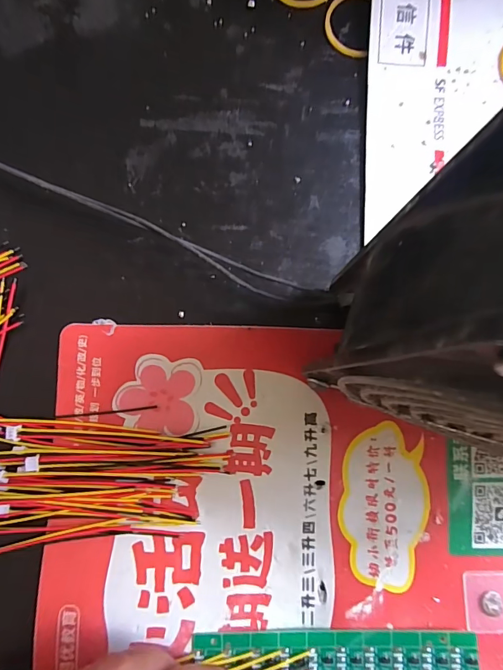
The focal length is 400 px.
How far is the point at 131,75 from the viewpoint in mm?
165

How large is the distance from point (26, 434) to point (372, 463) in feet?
0.43

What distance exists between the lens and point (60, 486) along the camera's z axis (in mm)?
150

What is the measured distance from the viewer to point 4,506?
15.0 cm

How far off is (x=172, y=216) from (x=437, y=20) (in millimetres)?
140

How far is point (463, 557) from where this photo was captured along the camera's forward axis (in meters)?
0.16

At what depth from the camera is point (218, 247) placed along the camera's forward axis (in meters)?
0.16

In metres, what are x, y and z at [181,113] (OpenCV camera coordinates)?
(-0.030, -0.094, 0.166)

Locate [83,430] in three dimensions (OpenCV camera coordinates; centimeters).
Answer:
(-6.4, 3.6, 15.6)

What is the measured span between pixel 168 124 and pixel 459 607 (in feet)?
0.72

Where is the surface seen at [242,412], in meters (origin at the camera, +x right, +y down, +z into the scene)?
(-0.004, 0.029, 0.153)

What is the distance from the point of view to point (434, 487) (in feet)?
0.52

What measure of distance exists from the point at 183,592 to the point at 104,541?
0.03m

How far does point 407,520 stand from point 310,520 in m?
0.04

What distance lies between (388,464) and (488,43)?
0.18 metres

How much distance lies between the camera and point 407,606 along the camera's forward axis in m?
0.15

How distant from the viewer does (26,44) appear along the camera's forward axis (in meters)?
0.16

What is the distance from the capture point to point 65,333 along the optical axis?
0.15m
